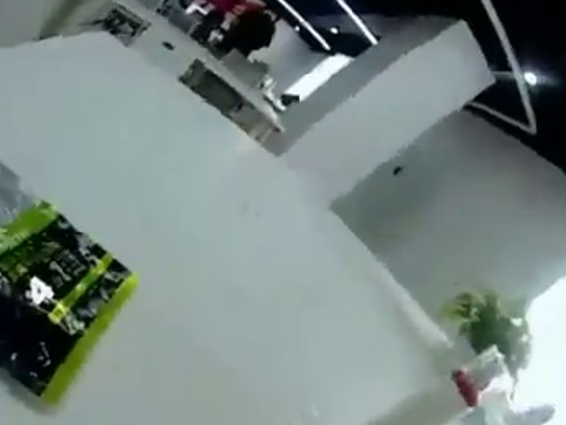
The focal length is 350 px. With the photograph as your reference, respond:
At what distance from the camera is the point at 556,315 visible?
1.782 m

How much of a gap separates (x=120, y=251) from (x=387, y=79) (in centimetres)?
269.0

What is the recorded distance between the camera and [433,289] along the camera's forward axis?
248.1 cm

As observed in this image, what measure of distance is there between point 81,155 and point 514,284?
8.492ft

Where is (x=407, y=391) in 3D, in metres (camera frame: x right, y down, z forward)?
(0.212, 0.294, 0.503)

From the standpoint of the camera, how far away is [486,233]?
245.0cm

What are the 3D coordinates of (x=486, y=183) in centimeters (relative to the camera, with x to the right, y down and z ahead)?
(175.4, -36.4, 272.1)

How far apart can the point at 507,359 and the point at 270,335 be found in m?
0.925

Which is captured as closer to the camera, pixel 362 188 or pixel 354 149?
pixel 354 149

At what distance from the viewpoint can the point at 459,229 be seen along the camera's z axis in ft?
8.632

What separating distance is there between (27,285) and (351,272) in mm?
703

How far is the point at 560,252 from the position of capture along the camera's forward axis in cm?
193.8

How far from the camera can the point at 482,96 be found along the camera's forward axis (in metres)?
3.124

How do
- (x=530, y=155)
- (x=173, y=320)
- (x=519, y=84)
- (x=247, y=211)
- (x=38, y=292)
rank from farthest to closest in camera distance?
1. (x=530, y=155)
2. (x=519, y=84)
3. (x=247, y=211)
4. (x=173, y=320)
5. (x=38, y=292)

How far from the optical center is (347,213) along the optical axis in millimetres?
3628

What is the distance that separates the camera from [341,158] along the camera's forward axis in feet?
9.326

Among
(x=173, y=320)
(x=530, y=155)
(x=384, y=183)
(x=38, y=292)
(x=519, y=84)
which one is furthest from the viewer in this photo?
(x=384, y=183)

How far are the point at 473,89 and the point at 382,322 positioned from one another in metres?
2.738

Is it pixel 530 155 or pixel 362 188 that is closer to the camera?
pixel 530 155

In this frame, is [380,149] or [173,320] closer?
[173,320]

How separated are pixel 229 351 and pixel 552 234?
2.717 m

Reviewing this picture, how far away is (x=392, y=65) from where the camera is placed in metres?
2.475

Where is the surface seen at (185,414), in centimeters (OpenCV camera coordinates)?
(-6.1, 11.3, 17.3)
